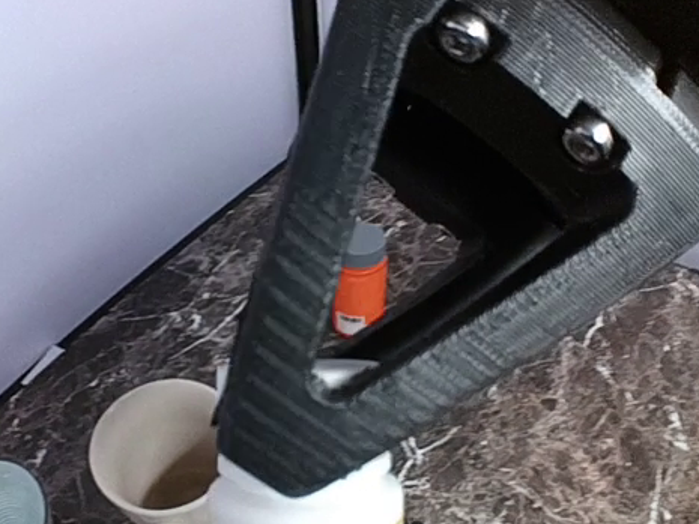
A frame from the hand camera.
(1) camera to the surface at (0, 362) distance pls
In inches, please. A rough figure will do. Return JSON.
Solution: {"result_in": 18}
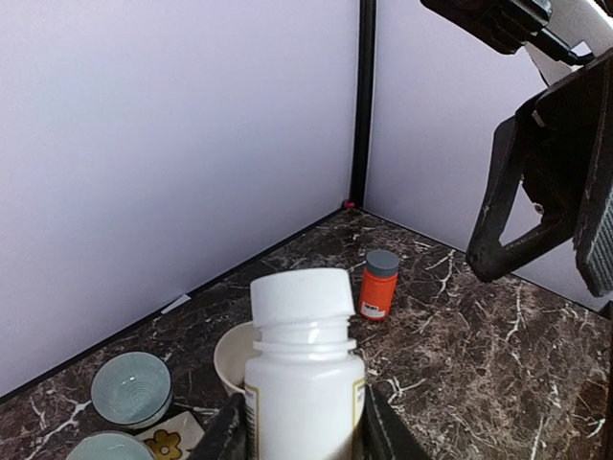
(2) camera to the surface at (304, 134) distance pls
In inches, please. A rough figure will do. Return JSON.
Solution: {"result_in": 27}
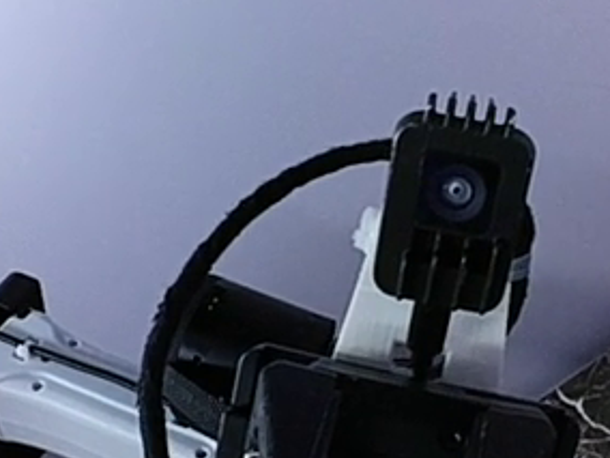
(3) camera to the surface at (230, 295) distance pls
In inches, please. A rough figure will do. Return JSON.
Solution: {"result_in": 12}
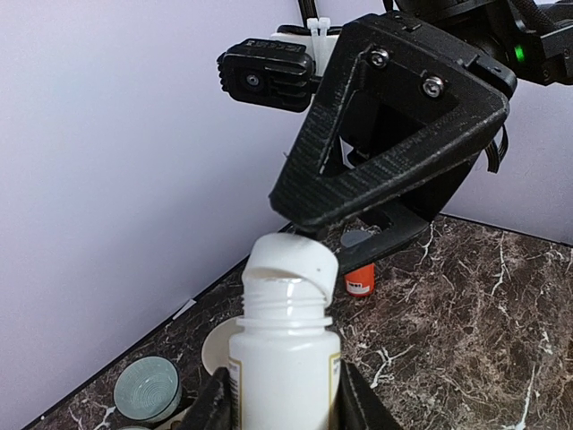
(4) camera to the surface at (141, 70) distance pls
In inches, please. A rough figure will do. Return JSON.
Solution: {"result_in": 18}
